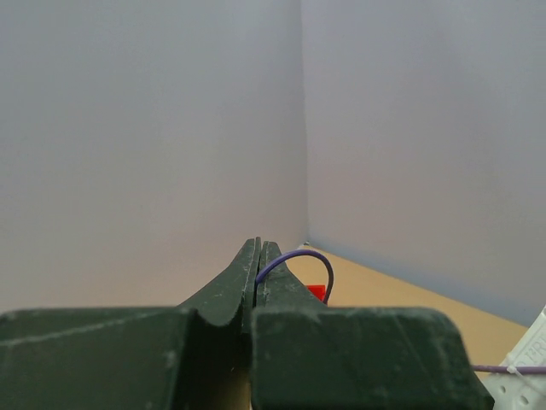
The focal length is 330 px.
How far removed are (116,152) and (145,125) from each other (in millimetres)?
77

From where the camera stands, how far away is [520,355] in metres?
0.340

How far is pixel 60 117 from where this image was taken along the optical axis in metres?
0.532

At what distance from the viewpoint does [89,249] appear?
613 millimetres

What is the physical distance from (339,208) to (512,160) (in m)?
0.461

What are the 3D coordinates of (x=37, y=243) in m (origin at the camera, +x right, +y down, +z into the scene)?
(-0.395, 0.057, 0.549)

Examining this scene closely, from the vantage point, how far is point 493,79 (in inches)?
25.60

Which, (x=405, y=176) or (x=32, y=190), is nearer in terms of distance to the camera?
(x=32, y=190)

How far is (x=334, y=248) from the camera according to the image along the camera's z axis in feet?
3.588

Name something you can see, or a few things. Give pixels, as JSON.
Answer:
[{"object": "purple strand", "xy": [300, 252]}]

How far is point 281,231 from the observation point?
40.76 inches

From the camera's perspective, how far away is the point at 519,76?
2.044 ft

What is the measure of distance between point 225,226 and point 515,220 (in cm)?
66.2

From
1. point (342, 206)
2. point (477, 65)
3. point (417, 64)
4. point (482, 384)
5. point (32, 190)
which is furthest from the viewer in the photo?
point (342, 206)

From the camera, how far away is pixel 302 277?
965mm

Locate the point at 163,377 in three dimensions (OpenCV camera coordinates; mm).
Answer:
(-11, 16, 32)

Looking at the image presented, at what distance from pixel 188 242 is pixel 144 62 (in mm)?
386

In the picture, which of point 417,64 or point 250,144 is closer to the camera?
point 417,64
